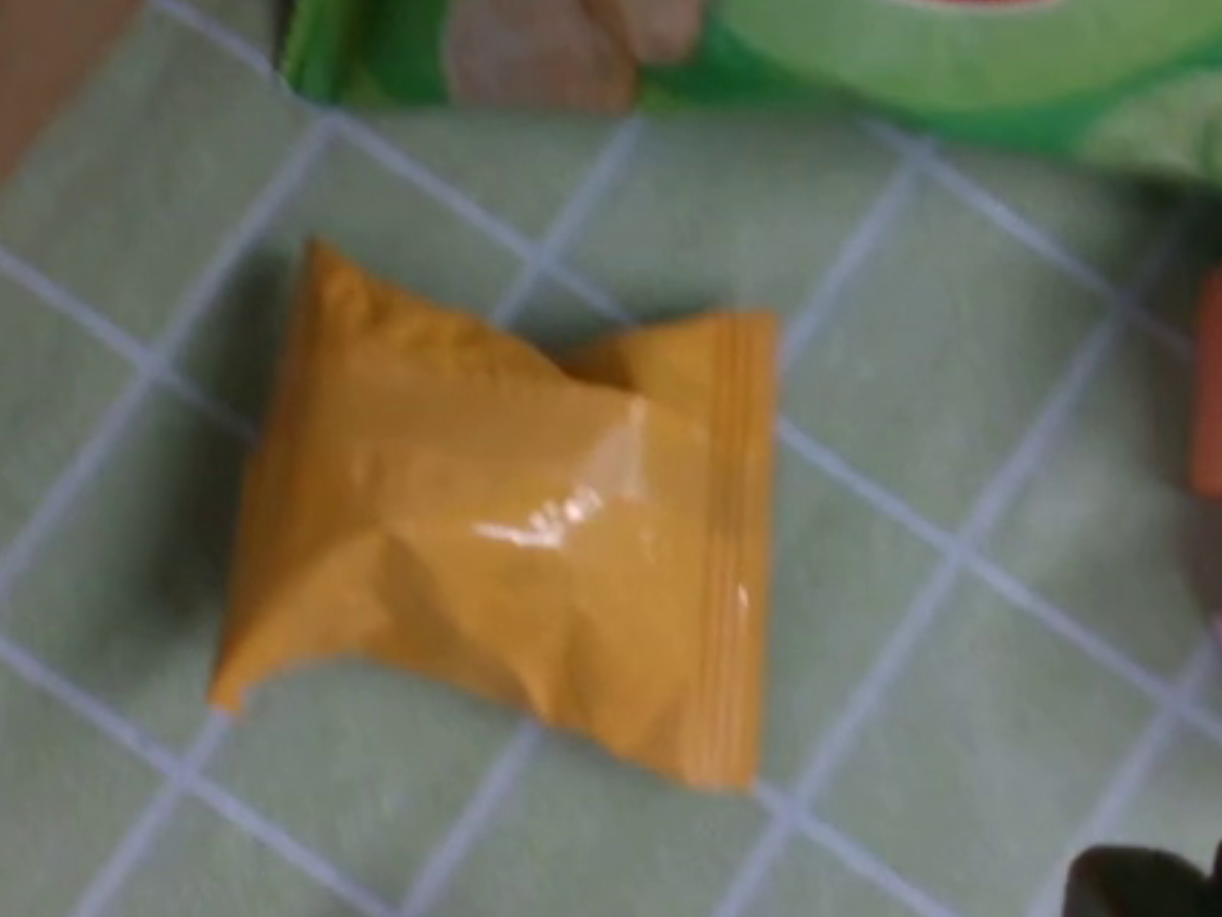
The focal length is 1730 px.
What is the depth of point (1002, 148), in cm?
29.3
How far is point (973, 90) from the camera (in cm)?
25.1
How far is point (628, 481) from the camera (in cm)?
25.0
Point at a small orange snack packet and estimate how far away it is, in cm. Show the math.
Pixel: (507, 513)
Edges: (247, 471), (769, 557)
Size in pixels = √((769 − 247)² + (557 − 471)²) = 529 px
Real size ≈ 8.0 cm
Depth = focal length × real size / size in pixels = 1730 × 8.0 / 529 = 26.2 cm
